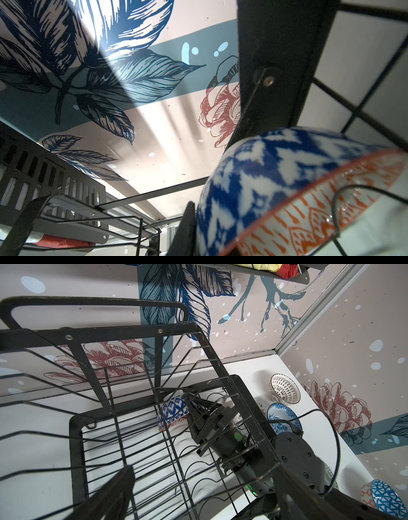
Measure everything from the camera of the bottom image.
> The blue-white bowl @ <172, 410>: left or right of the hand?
Left
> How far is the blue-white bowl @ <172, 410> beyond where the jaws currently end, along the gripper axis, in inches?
6.7in
